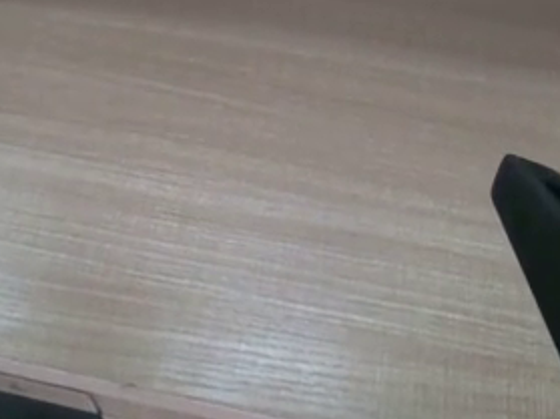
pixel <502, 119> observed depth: 45.9 cm
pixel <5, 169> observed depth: 38.9 cm
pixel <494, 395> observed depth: 36.4 cm
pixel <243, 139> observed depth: 42.3 cm
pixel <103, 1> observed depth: 47.6 cm
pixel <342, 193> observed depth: 41.2 cm
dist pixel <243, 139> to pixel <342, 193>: 7.1 cm
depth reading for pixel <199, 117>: 42.8 cm
